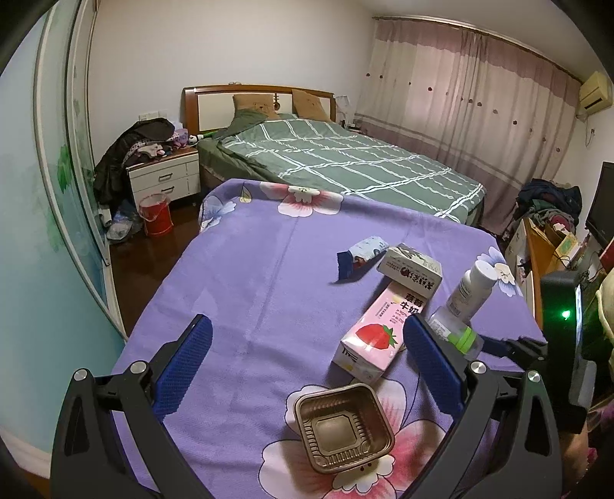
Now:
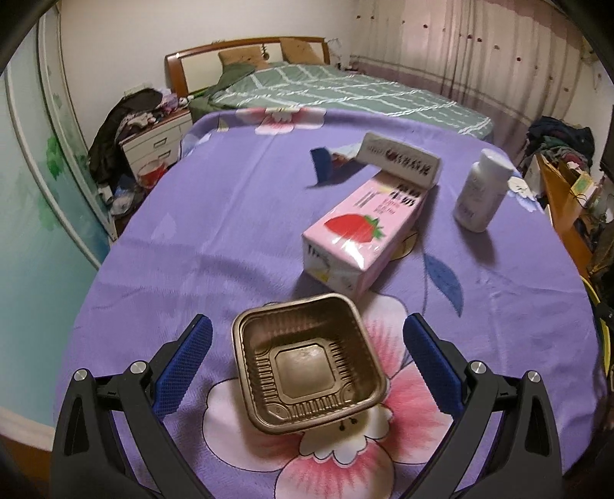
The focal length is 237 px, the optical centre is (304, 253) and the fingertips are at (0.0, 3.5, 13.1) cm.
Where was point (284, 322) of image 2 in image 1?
[323, 402]
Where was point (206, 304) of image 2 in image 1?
[256, 383]
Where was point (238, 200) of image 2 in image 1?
[273, 288]
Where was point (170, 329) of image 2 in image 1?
[226, 401]
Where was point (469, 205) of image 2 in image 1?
[458, 305]
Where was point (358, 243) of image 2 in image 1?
[379, 349]
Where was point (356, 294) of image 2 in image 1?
[373, 381]
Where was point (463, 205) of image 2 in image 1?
[453, 304]
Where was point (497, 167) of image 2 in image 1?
[485, 278]
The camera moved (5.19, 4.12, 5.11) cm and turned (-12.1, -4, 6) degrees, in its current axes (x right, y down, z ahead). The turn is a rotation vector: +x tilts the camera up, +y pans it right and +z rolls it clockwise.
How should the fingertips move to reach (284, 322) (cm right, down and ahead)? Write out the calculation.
Match in image 1: (323, 402)
Lens distortion: too large to triangulate
Estimated depth ≈ 13.4 cm
Right of the camera ≈ -1.1 cm
Down from the camera ≈ 4.1 cm
Offset = (right, down, depth) - fingertips = (-1.1, 4.1, 13.4) - (0.0, 3.5, 13.1) = (-1.1, 0.6, 0.3) cm
Between the fingers? yes
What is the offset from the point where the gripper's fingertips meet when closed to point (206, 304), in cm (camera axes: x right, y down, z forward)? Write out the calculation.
Match in image 1: (256, 383)
Lens distortion: noticeable, but triangulation still works here
Without the rotation = (256, 383) rotated by (12.1, 4, -6) degrees = (286, 326)
Shift in x = 286 - 206 = 80 px
Pixels from centre = 286 - 304 = -18 px
Depth = (focal length × move right - pixels from centre × move ahead) / shift = (237 × 5.19 - (-18) × 5.11) / 80 = (1230.03 - (-91.98)) / 80 = 1322.01 / 80 = 16.5 cm
Right of the camera ≈ -7.4 cm
Down from the camera ≈ 3.9 cm
Offset = (right, down, depth) - fingertips = (-7.4, 3.9, 16.5) - (0.0, 3.5, 13.1) = (-7.4, 0.4, 3.4) cm
Between the fingers? no
